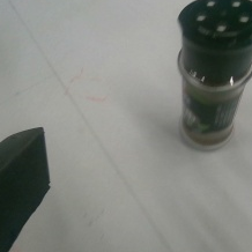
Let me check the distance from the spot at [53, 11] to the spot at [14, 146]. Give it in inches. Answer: The distance of the spot at [53, 11] from the spot at [14, 146] is about 11.4 in.
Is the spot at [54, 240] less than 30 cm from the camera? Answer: Yep.
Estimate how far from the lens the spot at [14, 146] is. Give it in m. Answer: The distance between the lens and the spot at [14, 146] is 0.081 m.
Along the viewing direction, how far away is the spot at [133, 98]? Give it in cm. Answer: The range from the camera to the spot at [133, 98] is 22.7 cm.
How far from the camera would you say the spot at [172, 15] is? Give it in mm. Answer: In camera coordinates, the spot at [172, 15] has a depth of 278 mm.
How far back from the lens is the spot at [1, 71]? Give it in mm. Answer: The spot at [1, 71] has a depth from the camera of 279 mm.
